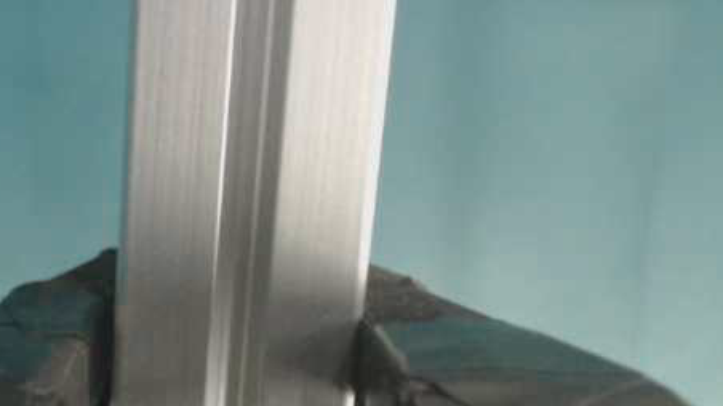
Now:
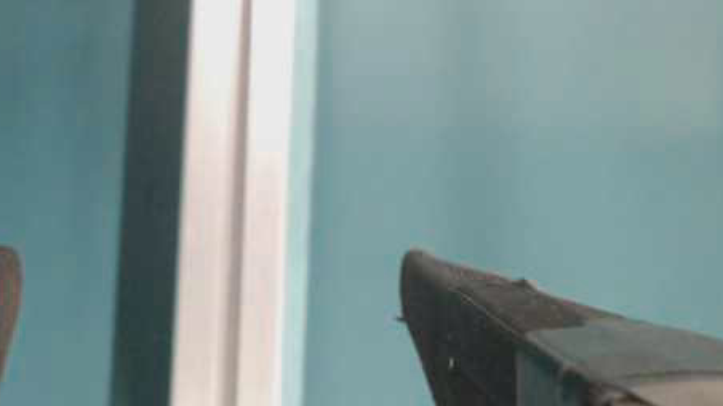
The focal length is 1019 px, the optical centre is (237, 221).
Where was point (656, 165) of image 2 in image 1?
[618, 64]
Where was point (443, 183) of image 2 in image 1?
[443, 77]
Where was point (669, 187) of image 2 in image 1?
[625, 83]
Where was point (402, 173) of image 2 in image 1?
[411, 69]
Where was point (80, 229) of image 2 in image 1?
hidden
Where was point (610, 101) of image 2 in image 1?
[589, 9]
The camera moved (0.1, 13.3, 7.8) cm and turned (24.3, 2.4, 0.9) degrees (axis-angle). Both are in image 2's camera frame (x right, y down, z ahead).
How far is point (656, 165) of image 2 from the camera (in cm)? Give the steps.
Match in image 1: (618, 64)
Lens distortion: small
Without the rotation = (618, 64) rotated by (-24.3, -2.4, -0.9) degrees = (579, 498)
Disparity in y = 498 - 165 = 333 px
Pixels from centre = 498 - 221 = 277 px
Depth = (focal length * move down - pixels from centre * move ahead) / disparity = (1019 * 13.3 - 277 * 7.8) / 333 = (13552.7 - 2160.6) / 333 = 11392.1 / 333 = 34.2 cm
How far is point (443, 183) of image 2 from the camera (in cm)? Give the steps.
Match in image 1: (443, 77)
Lens distortion: small
Without the rotation = (443, 77) rotated by (-24.3, -2.4, -0.9) degrees = (405, 515)
Disparity in y = 515 - 183 = 332 px
Pixels from centre = 515 - 221 = 294 px
Depth = (focal length * move down - pixels from centre * move ahead) / disparity = (1019 * 13.3 - 294 * 7.8) / 332 = (13552.7 - 2293.2) / 332 = 11259.5 / 332 = 33.9 cm
